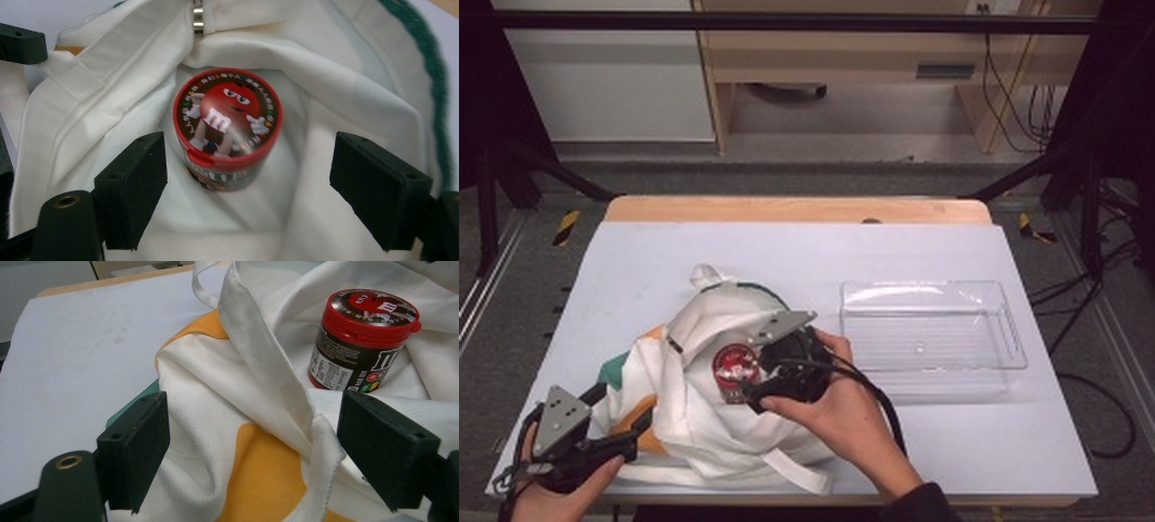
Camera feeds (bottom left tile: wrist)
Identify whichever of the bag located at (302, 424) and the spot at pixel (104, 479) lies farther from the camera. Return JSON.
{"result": "bag located at (302, 424)"}
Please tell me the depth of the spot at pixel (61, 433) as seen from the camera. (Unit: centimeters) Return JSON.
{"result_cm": 19.0}
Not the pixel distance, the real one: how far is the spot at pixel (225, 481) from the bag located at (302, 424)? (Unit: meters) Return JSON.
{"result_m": 0.051}
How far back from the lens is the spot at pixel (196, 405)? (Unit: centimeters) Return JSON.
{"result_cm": 14.9}
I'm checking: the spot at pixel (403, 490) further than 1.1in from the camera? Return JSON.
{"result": true}
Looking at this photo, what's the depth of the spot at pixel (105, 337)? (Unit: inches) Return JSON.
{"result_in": 11.3}
